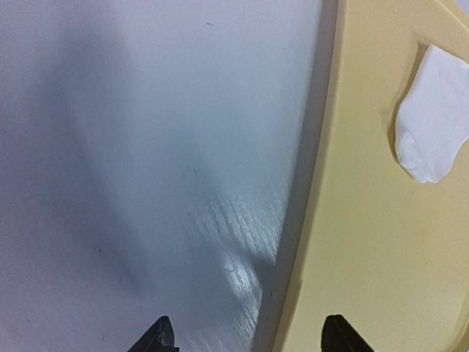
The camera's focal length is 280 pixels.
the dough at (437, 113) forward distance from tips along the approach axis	9.1 centimetres
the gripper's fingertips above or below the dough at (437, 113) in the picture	below
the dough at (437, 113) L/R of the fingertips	right
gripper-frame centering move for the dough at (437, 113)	11.9 centimetres to the right; 6.8 centimetres up
